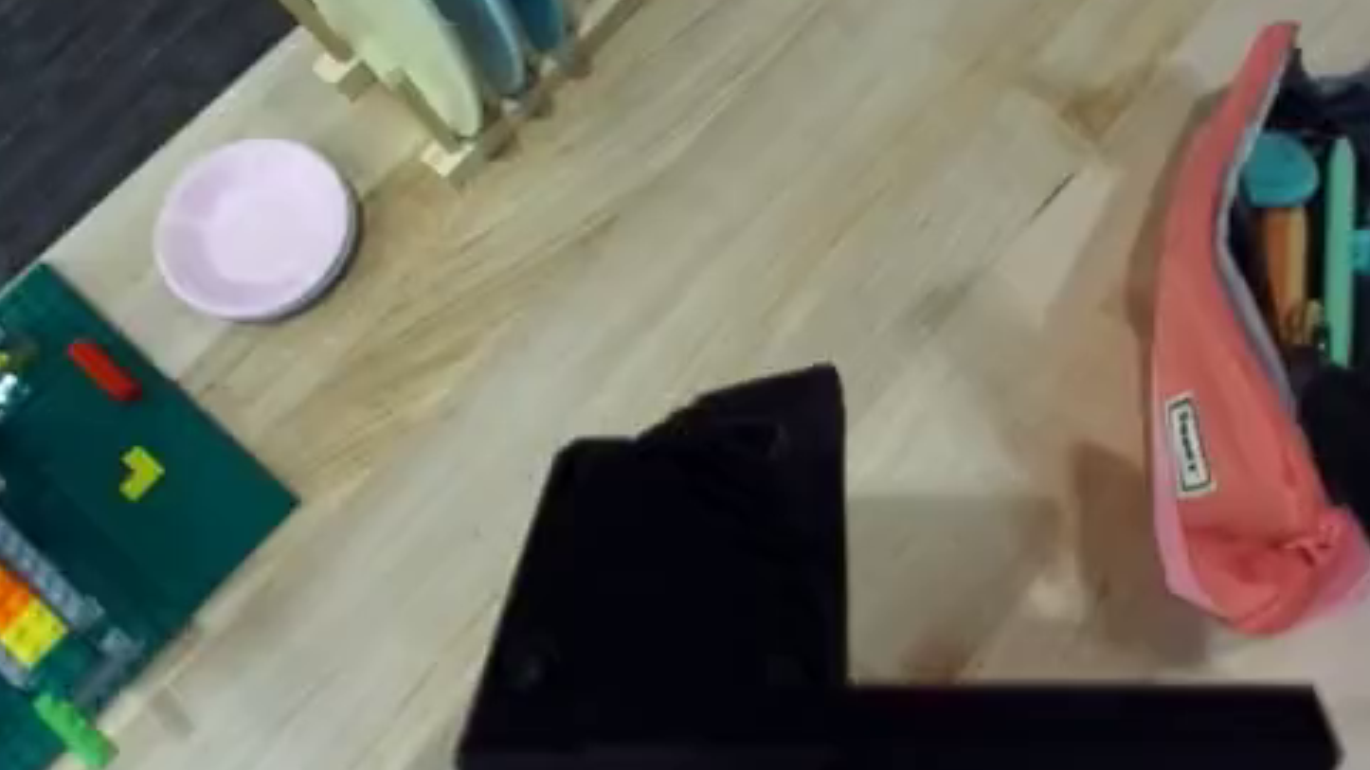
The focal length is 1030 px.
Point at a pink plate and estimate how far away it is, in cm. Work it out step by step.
Pixel: (260, 225)
Edge pixels: (154, 231), (359, 231)
Size in the image = 359 - 154 = 205 px
True size ≈ 8.4 cm
Depth = focal length · true size / size in the image = 1030 · 8.4 / 205 = 42.2 cm
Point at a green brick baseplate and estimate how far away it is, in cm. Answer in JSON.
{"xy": [66, 481], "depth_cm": 41.1}
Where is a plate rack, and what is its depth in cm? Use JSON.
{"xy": [487, 137], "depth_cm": 44.4}
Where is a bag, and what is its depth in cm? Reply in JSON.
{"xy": [1232, 467], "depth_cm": 35.3}
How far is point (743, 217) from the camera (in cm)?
44.6
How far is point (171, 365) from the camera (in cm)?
43.0
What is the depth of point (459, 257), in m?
0.442
